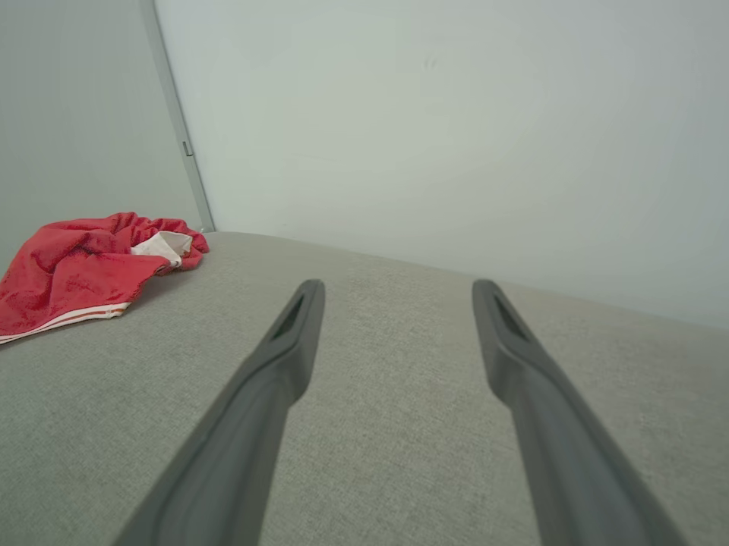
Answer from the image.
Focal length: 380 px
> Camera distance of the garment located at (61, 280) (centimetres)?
43 cm
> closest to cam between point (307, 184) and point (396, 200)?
point (396, 200)
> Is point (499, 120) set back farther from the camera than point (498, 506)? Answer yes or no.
yes
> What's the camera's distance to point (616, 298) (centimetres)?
53 cm
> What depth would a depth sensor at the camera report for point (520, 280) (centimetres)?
61 cm
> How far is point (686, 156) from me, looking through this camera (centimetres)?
42 cm
